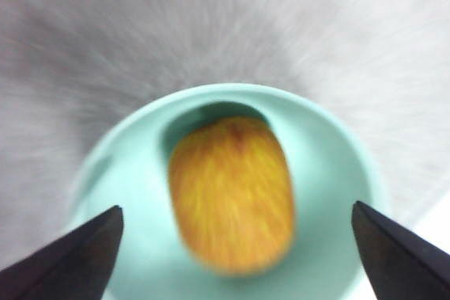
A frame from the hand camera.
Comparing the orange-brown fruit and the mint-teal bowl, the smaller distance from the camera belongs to the orange-brown fruit.
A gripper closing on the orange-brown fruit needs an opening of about 5.2 centimeters.
